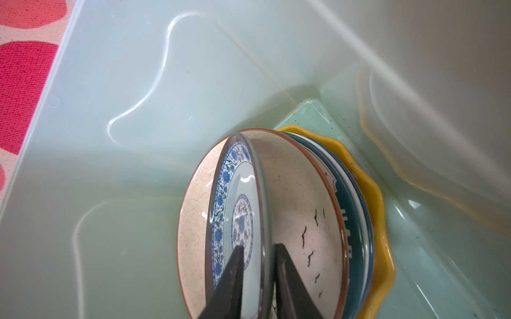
1. Which is nearer to the fingertips of the gripper, the blue-flowered plate at pixel x=238, y=218 or the yellow scalloped plate at pixel x=384, y=269? Format: JSON
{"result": "blue-flowered plate"}
